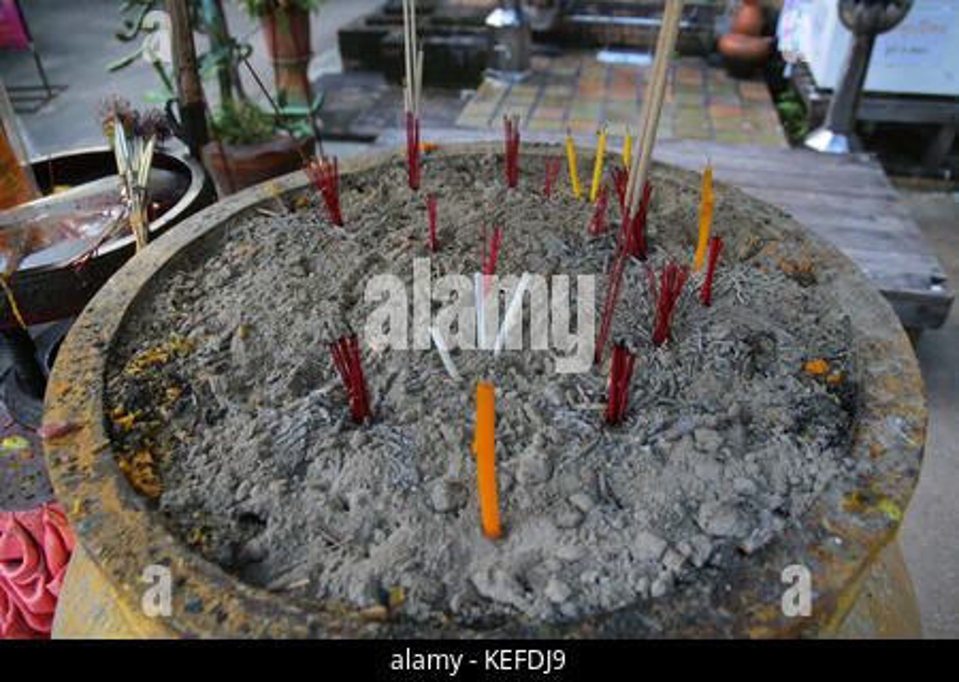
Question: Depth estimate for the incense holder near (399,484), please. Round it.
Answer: 74 cm

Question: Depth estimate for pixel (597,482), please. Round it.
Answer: 73 cm

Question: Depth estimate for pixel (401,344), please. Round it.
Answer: 87 cm

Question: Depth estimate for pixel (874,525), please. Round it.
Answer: 66 cm

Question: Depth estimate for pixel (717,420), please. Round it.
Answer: 78 cm

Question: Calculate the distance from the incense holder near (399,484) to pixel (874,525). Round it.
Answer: 36 cm

